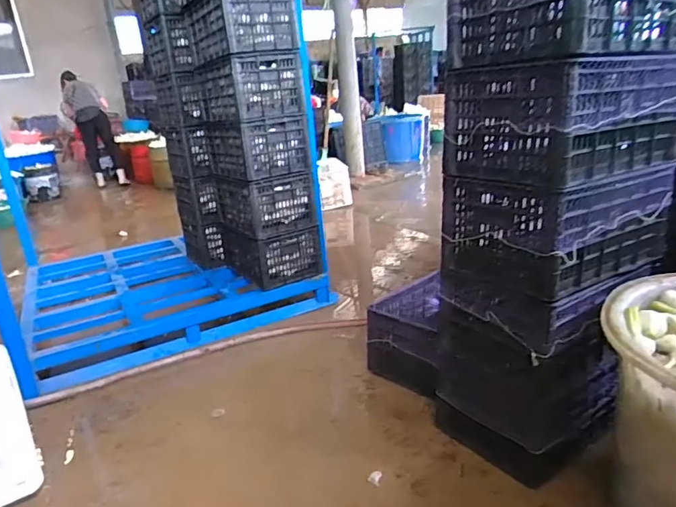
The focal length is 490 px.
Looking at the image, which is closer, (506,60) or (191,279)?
(506,60)

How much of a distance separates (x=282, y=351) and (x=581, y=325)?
3.366 ft

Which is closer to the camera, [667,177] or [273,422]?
[667,177]

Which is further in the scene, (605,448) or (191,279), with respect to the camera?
(191,279)

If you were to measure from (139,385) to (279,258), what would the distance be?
70.2cm

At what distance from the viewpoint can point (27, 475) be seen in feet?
1.33

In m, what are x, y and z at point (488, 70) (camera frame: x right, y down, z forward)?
(0.300, -0.367, 1.016)

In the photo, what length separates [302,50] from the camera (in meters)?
1.88

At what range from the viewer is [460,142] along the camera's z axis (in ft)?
3.63

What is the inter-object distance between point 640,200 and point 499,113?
0.36m

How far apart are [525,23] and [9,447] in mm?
1010

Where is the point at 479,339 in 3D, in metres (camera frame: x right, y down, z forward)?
(0.318, 0.194, 1.149)

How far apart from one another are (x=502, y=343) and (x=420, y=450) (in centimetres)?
36.1

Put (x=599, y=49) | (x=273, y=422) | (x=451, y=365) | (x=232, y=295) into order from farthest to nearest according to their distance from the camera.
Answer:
(x=232, y=295) > (x=273, y=422) > (x=451, y=365) > (x=599, y=49)

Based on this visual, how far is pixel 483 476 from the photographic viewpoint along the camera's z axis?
116.8 centimetres

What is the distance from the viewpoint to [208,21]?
70.46 inches

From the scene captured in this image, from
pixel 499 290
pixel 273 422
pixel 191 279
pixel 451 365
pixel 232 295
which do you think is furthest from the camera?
pixel 191 279

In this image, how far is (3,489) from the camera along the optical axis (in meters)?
0.39

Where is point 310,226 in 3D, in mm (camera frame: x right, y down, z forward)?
(-116, -110, 1991)

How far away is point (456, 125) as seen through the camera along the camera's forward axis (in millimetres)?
1103

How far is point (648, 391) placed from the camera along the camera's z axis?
85.8cm

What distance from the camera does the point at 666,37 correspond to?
3.373 feet

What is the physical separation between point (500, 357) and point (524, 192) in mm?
362
